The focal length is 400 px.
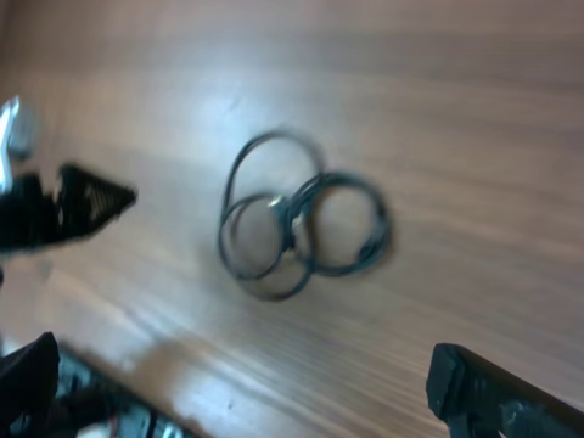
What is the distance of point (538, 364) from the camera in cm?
39.3

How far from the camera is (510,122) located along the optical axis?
1.372 ft

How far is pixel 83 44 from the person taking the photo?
0.669 meters

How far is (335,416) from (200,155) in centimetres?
37.7

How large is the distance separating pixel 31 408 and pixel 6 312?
0.796 metres

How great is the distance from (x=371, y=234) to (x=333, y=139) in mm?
122

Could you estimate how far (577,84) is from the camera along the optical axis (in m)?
0.401

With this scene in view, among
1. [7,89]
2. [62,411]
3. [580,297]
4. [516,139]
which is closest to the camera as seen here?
[580,297]

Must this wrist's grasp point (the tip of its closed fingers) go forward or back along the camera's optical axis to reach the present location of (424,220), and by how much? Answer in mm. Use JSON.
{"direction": "forward", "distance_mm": 345}

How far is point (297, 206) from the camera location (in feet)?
1.614

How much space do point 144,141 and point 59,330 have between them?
14.05 inches

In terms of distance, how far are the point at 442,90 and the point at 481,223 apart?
0.148m

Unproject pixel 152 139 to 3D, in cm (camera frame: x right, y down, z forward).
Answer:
(-21.5, -12.3, 58.9)

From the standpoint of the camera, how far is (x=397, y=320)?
0.441 meters

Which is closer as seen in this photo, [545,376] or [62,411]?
[545,376]

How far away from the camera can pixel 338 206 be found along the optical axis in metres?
0.474

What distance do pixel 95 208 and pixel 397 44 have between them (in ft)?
1.229

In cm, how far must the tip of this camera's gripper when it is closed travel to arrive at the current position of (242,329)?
43.0

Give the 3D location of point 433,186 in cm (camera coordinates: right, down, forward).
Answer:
(15.0, -3.4, 43.9)

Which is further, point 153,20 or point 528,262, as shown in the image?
point 153,20

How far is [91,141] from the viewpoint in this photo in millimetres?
638

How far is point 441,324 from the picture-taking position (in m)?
0.425

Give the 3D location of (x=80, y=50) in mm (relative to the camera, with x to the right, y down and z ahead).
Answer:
(-379, -304, 668)

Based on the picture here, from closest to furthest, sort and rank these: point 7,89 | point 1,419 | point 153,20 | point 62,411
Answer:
point 1,419 < point 62,411 < point 153,20 < point 7,89

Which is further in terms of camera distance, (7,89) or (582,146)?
(7,89)

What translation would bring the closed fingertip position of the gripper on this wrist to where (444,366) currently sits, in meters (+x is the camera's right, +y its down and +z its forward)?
(0.046, 0.000, 0.003)

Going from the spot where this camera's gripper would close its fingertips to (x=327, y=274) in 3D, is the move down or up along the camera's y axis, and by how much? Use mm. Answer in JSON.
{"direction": "down", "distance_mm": 30}
